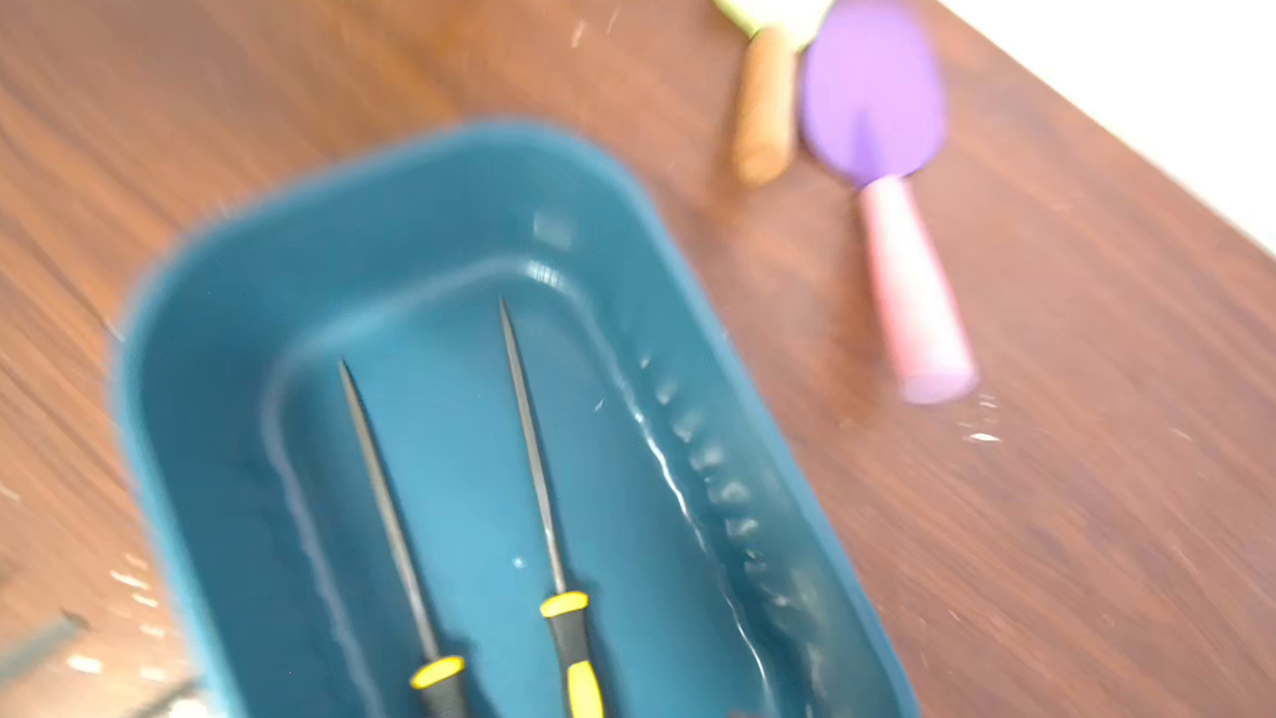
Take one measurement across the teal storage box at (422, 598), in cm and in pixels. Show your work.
True size ~ 17.0 cm
Opposite edges: (209, 683), (789, 454)
Apparent size = sqrt((789 - 209)**2 + (683 - 454)**2) = 624 px
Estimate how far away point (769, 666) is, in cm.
21.8
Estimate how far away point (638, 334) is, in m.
0.222
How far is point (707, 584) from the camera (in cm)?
22.6
